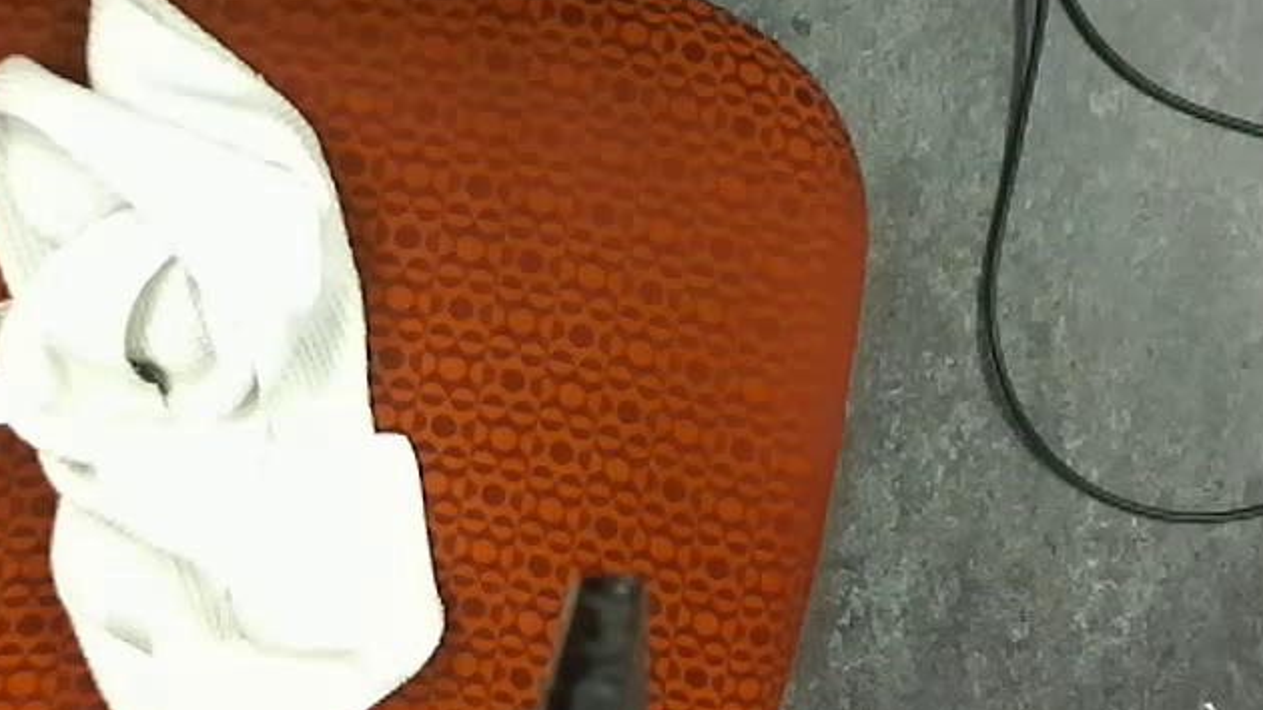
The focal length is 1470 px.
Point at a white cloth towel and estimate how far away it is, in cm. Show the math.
Pixel: (161, 360)
Opposite edges: (38, 452), (359, 291)
Span in pixels = sqrt((359 - 38)^2 + (452 - 291)^2) = 359 px
True span: about 15.6 cm
Distance from the camera = focal length * true span / span in pixels = 1470 * 15.6 / 359 = 63.9 cm
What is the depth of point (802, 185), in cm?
71.8
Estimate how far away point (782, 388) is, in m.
0.721
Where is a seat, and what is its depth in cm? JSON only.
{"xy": [590, 155], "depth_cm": 70.5}
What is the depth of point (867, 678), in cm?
129.5
